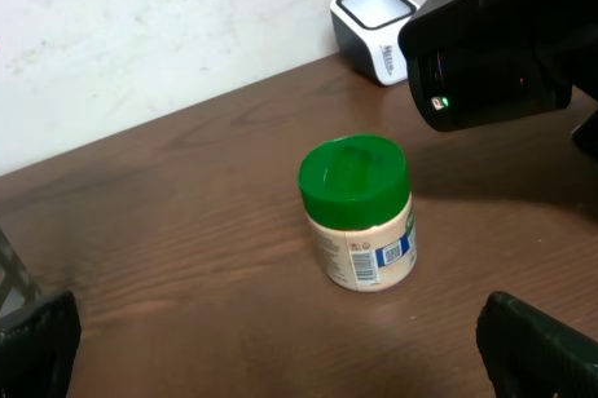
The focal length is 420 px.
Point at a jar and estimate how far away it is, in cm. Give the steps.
Pixel: (354, 177)
Edges: (347, 138), (372, 291)
Size in the image = sqrt((372 - 347)**2 + (291 - 138)**2) = 155 px
Real size ~ 10.0 cm
Depth = focal length * real size / size in the image = 420 * 10.0 / 155 = 27.1 cm
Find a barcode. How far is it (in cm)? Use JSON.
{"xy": [363, 257], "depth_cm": 25.6}
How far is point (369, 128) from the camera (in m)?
0.436
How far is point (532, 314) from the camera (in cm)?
7.9
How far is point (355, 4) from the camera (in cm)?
50.9
